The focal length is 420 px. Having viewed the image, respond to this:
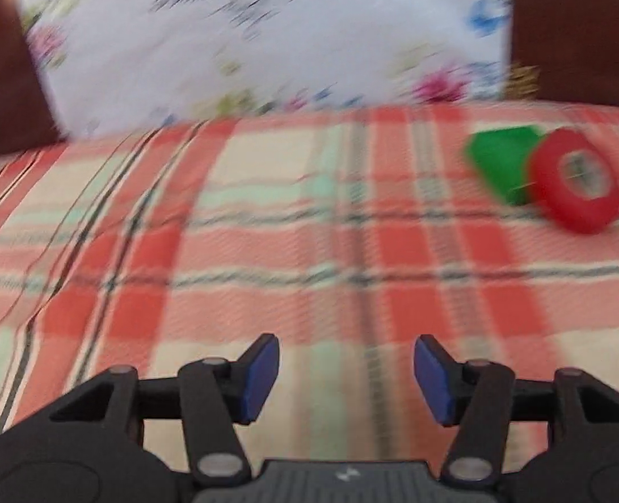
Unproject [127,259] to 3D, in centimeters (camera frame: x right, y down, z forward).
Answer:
(-10.8, 0.5, 23.6)

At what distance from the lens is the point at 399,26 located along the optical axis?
32.0 cm

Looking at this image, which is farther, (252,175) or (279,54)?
(279,54)

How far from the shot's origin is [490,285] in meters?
0.195

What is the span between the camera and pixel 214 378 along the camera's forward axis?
10.1cm

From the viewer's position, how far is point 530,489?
48mm

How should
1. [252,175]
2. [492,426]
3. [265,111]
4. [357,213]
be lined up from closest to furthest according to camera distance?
[492,426] → [357,213] → [252,175] → [265,111]

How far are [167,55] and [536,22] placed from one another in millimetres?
338

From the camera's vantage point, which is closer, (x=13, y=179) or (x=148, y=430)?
(x=148, y=430)

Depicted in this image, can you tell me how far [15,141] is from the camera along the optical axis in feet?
1.330

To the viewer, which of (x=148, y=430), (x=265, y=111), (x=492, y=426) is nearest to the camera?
(x=492, y=426)

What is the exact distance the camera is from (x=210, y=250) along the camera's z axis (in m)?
0.234

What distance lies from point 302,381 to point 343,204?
0.387 ft

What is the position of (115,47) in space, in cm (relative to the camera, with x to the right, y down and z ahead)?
(-18.6, -18.9, 33.6)

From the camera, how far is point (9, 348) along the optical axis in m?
0.196

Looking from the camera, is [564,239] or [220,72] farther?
[220,72]

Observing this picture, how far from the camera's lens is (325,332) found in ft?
0.612

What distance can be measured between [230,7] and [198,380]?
0.325 meters

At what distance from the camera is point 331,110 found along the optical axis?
1.159 ft

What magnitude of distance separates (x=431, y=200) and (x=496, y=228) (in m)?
0.043

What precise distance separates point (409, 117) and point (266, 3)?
0.156 meters

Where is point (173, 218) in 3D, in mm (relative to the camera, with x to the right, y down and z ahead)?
(-86, -20, 257)

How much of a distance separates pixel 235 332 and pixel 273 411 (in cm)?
4.5
